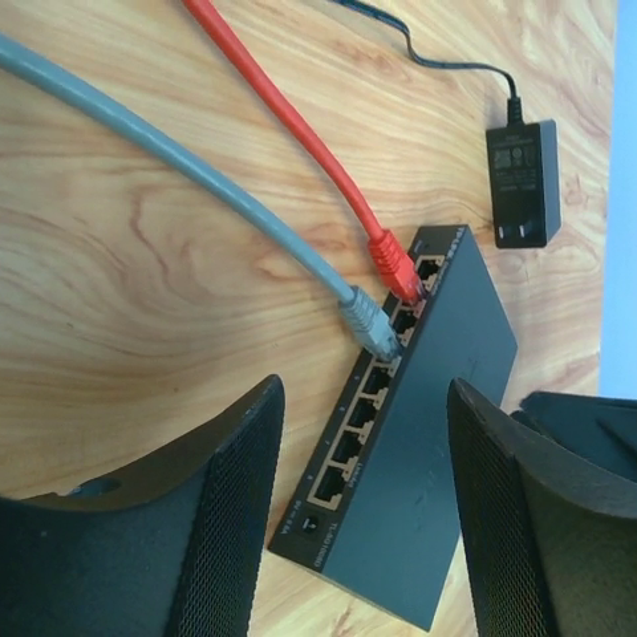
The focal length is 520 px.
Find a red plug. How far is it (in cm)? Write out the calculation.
Position in the image: (396, 268)
Endpoints: (382, 277), (410, 260)
Size in the image = √((410 - 382)² + (277 - 260)²) = 33 px
True size ≈ 1.4 cm
Depth = focal length × true size / size in the image = 520 × 1.4 / 33 = 22.1 cm
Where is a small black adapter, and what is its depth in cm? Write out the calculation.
Position in the image: (520, 149)
Endpoints: (520, 124), (531, 247)
Size in the image = √((531 - 520)² + (247 - 124)²) = 123 px
True size ≈ 7.2 cm
Depth = focal length × true size / size in the image = 520 × 7.2 / 123 = 30.4 cm
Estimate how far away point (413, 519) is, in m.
0.213
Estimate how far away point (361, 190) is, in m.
0.211
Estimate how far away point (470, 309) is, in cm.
24.4
